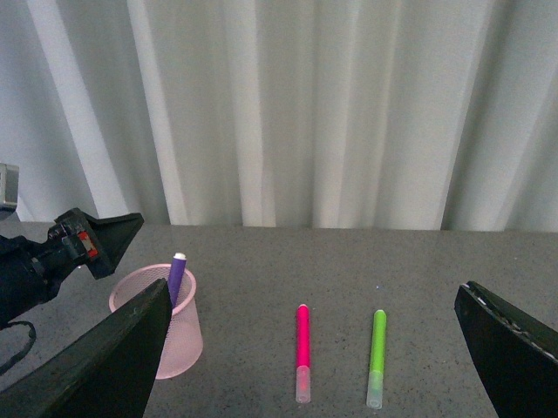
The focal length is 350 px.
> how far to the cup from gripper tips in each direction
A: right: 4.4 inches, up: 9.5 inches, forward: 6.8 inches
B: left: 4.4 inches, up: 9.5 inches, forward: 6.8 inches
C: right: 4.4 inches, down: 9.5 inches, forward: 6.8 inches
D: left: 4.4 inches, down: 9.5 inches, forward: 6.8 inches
D
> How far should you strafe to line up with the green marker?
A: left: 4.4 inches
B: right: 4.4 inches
B
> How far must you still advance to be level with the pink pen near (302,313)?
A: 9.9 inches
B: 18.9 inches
A
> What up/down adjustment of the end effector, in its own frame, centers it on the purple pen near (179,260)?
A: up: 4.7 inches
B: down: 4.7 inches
B
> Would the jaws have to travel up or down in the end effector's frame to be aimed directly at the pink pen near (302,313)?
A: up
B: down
B
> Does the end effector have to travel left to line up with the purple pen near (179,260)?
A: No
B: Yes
B
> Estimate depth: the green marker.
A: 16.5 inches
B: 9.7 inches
A
